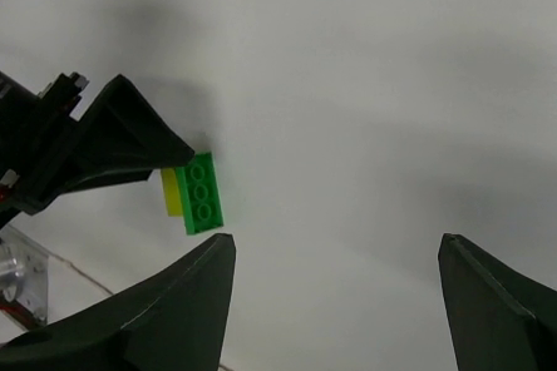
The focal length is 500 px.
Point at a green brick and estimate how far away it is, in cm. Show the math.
Location: (198, 176)
Edge pixels: (181, 197), (218, 190)
Span in pixels = sqrt((218 - 181)^2 + (197 - 190)^2) = 38 px
True span: about 3.1 cm
Depth = focal length * true span / span in pixels = 500 * 3.1 / 38 = 40.8 cm
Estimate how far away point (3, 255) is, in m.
0.597
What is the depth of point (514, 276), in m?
0.106
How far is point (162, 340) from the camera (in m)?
0.089
